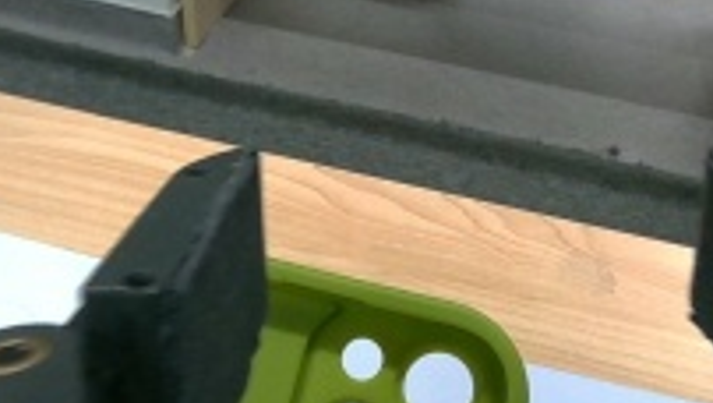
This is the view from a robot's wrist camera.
Q1. Who's closer to the camera, point (139,341) or point (633,316)?
A1. point (139,341)

Q2. Who's closer to the camera, point (114,26) or point (404,252)?
A2. point (404,252)

Q3. Who's closer to the camera, point (326,5) or point (167,93)?
A3. point (167,93)

Q4. So how far is point (404,252) from point (114,26), in m?
A4. roughly 1.34 m

